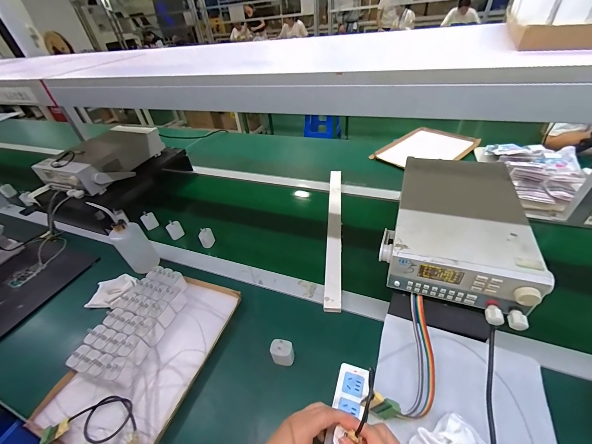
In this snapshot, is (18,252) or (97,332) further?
(18,252)

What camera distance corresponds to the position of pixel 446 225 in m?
0.456

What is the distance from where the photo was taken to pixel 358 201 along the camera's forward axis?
899 mm

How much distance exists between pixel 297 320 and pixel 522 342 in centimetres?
46.9

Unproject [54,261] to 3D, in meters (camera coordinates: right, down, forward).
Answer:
(-0.719, 0.118, 0.778)

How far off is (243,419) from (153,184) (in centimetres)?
83.3

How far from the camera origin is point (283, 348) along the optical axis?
0.490 m

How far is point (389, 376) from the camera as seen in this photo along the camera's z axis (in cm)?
47.6

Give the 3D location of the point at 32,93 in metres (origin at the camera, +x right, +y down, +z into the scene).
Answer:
(-0.590, -0.289, 0.585)

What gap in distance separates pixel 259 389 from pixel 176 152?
924 mm

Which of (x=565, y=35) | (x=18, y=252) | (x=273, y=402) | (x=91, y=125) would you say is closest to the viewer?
(x=565, y=35)

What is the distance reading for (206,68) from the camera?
2.434ft

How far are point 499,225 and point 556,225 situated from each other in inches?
20.14

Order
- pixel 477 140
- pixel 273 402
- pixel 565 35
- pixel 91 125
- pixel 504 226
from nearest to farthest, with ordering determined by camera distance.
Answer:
1. pixel 565 35
2. pixel 504 226
3. pixel 273 402
4. pixel 477 140
5. pixel 91 125

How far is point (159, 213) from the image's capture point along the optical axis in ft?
3.373

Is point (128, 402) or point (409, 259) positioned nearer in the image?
point (409, 259)

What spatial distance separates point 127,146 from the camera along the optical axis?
34.64 inches

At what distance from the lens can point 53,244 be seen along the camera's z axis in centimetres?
81.6

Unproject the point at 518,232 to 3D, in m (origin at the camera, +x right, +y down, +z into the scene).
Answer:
(0.376, 0.017, 0.440)

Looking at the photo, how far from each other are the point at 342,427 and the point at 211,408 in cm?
26.4

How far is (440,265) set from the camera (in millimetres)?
417

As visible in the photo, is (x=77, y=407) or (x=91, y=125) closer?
(x=77, y=407)

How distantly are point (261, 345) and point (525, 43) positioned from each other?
25.52 inches
